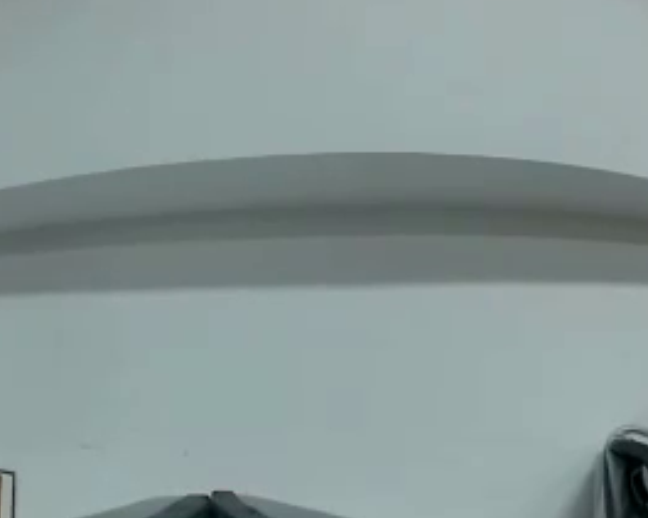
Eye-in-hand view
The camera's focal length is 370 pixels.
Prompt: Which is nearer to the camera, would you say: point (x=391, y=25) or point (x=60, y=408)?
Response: point (x=60, y=408)

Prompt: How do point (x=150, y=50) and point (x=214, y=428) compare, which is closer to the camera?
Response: point (x=214, y=428)

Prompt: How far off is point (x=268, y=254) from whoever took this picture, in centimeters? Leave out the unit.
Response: 64.5

